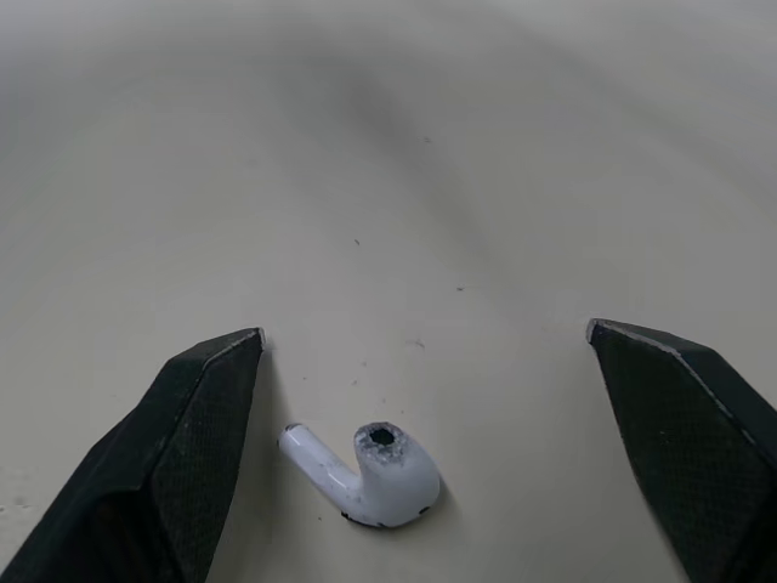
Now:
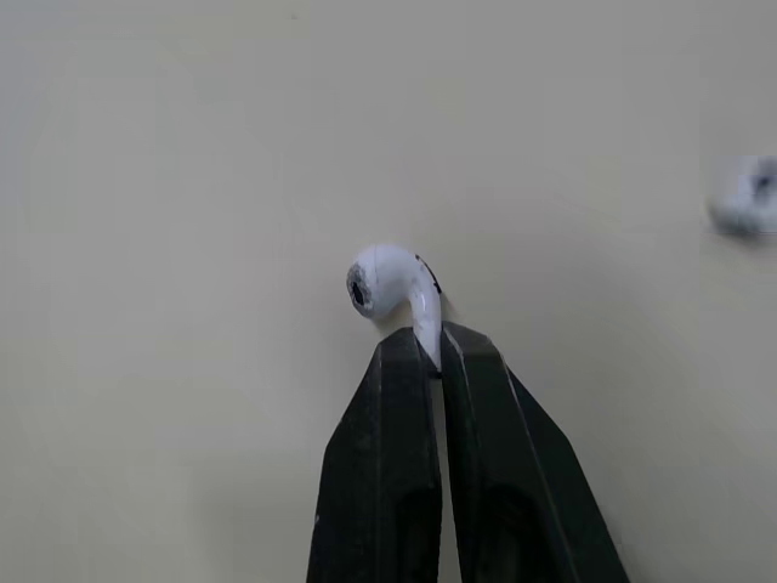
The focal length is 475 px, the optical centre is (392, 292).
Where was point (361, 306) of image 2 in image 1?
moved
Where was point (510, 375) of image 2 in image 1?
on the gripper
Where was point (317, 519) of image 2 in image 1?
on the gripper
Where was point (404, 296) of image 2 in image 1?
moved
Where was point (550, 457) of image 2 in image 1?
on the gripper
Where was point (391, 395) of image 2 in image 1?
on the gripper
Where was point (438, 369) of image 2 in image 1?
on the gripper
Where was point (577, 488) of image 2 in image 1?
on the gripper
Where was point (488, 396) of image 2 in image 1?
on the gripper
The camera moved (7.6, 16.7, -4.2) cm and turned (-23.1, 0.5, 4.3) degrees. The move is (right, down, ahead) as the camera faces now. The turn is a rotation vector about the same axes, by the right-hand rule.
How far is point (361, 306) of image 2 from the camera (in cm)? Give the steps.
Match in image 1: it moved, so can't triangulate
Depth: about 10.0 cm
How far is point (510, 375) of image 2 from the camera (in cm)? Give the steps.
Match in image 1: it moves with the camera, so can't triangulate
Depth: about 7.5 cm
